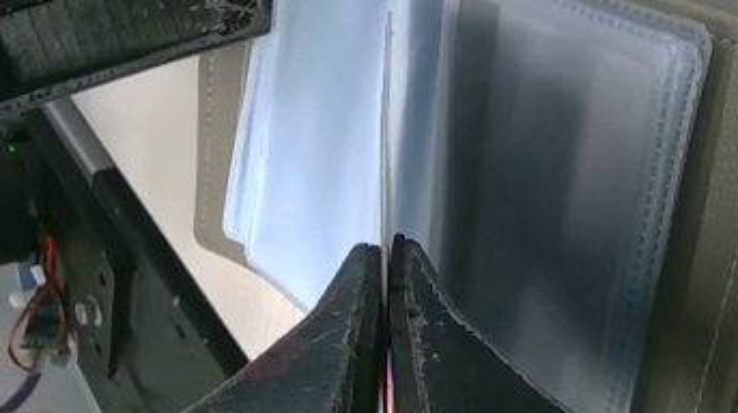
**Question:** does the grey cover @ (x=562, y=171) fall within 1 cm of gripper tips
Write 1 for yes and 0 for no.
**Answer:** 0

